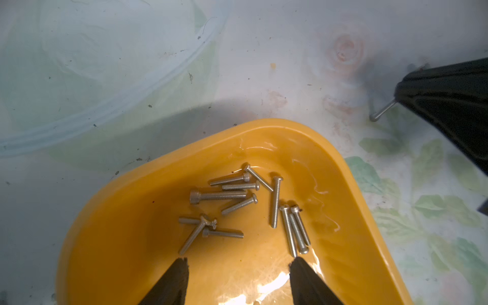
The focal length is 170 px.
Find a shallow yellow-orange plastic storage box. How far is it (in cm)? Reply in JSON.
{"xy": [107, 258], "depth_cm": 10.4}
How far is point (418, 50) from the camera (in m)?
0.20
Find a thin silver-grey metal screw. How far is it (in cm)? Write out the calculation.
Pixel: (253, 199)
Edges: (224, 214), (256, 197)
Apparent span = √((256 − 224)² + (214 − 197)²) = 36 px
True span ≈ 3.2 cm
Distance = focal length × true span ÷ apparent span = 170 × 3.2 ÷ 36 = 15.1 cm
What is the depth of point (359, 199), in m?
0.10
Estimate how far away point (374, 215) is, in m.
0.17
